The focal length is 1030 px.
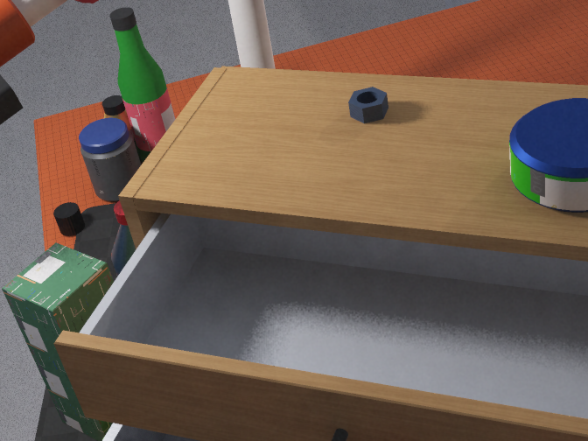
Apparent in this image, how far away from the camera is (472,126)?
29.12 inches

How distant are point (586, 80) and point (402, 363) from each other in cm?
85.1

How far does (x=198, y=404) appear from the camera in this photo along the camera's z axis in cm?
64.1

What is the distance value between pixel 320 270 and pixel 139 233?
138 mm

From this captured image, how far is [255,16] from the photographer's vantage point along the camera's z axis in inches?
49.04

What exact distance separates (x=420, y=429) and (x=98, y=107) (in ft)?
3.60

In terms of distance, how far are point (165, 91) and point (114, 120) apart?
7.8cm

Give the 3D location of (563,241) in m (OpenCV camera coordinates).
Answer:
(0.164, 0.013, 0.632)

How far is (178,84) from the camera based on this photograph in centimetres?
158.6

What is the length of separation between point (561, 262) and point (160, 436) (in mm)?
323

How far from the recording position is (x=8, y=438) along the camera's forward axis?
233.0cm

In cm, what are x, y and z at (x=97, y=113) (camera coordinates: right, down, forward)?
(-29.7, -16.2, 155.8)

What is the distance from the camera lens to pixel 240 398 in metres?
0.62

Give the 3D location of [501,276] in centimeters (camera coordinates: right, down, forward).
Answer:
(14.6, 4.0, 72.8)

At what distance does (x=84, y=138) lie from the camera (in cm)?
132.9

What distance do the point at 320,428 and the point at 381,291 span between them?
6.29 inches

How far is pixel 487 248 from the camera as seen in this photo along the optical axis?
2.139 ft

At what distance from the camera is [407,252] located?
744 mm
